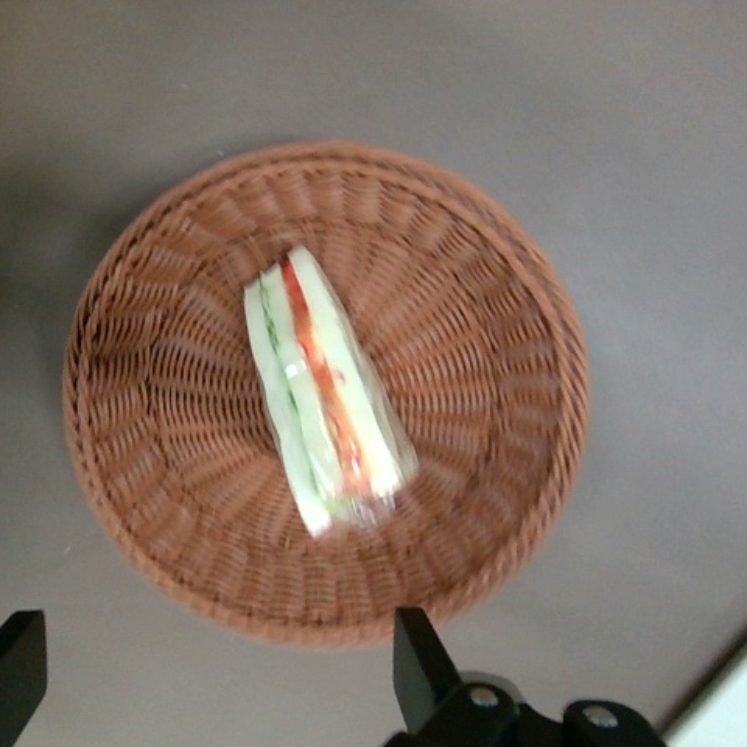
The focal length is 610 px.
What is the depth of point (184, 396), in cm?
38.6
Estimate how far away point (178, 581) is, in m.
0.374
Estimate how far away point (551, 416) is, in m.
0.339
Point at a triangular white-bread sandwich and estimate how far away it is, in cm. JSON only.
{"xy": [326, 397], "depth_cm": 28.7}
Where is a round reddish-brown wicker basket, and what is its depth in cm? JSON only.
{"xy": [489, 469], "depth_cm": 37.9}
